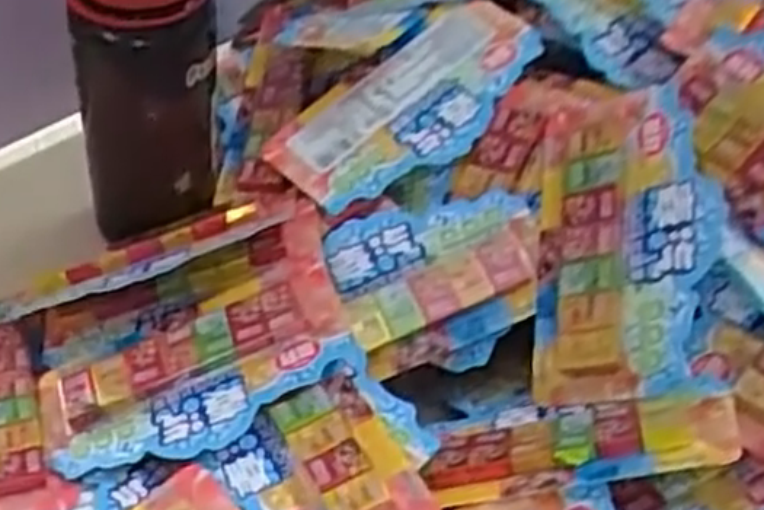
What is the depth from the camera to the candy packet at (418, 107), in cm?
51.5
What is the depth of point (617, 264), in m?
0.44
